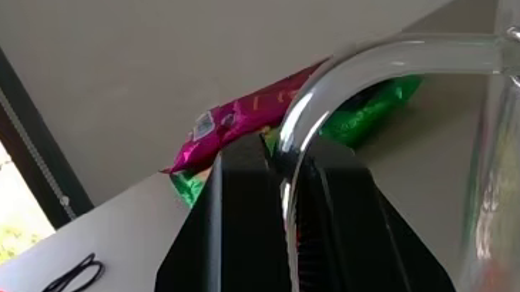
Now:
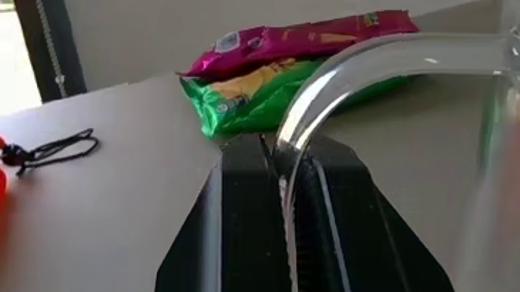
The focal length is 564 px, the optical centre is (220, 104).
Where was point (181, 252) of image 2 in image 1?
on the gripper
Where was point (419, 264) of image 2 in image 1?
on the gripper
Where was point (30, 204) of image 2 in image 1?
out of view
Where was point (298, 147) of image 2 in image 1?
on the gripper
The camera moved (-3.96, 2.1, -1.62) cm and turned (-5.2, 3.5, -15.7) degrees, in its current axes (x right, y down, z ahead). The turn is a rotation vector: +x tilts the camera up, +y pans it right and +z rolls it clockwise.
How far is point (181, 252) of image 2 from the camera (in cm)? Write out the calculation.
In image 1: it moves with the camera, so can't triangulate
Estimated depth ≈ 7.0 cm
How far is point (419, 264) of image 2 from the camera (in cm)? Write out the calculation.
In image 1: it moves with the camera, so can't triangulate
Estimated depth ≈ 6.7 cm
